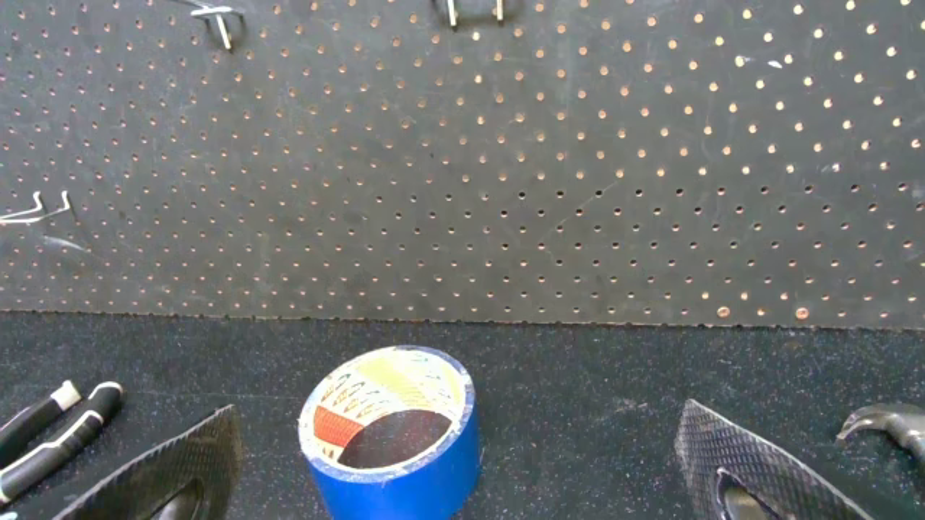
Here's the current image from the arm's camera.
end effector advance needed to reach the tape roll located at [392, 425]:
13.4 cm
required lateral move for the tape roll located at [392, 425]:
left
